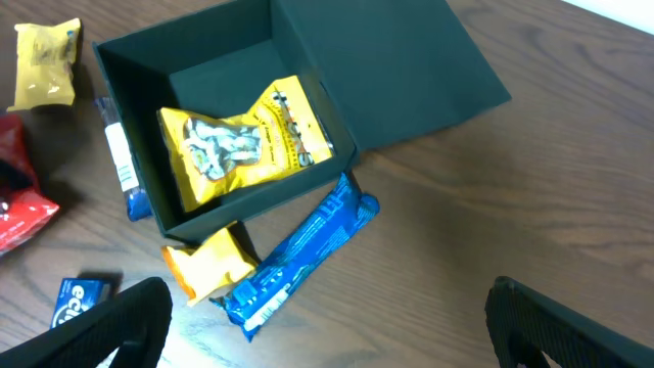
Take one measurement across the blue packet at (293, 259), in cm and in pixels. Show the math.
True size ~ 16.8 cm
Opposite edges: (231, 320), (361, 194)
Size in pixels = sqrt((361 - 231)**2 + (320 - 194)**2) = 181 px
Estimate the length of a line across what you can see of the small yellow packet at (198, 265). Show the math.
True size ~ 6.4 cm
Opposite edges: (175, 278), (237, 246)
Size in pixels = sqrt((237 - 175)**2 + (278 - 246)**2) = 70 px
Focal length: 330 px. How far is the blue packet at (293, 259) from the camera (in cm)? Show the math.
Distance = focal length * true size / size in pixels = 330 * 16.8 / 181 = 30.6 cm
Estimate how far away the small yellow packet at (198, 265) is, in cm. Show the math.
Distance = focal length * true size / size in pixels = 330 * 6.4 / 70 = 30.2 cm
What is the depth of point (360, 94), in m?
0.394
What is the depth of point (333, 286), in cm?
34.0
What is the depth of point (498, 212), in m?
0.378
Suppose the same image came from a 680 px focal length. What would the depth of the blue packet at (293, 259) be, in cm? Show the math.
Distance = focal length * true size / size in pixels = 680 * 16.8 / 181 = 63.1 cm
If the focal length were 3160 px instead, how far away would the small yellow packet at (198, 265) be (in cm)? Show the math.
Distance = focal length * true size / size in pixels = 3160 * 6.4 / 70 = 288.9 cm
